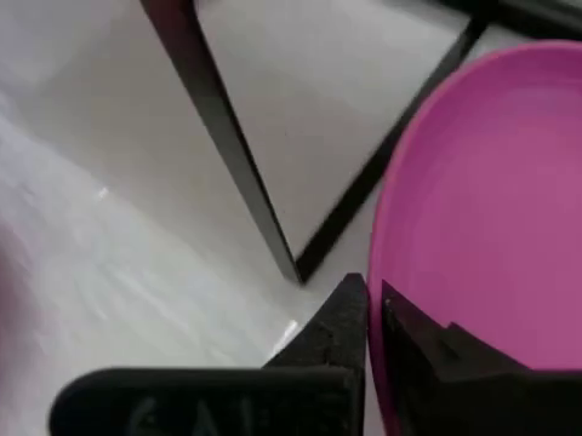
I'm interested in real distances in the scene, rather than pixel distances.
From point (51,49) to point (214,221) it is 17.6 centimetres.
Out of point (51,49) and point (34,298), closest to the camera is point (34,298).
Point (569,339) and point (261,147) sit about 16.5 centimetres from each other.
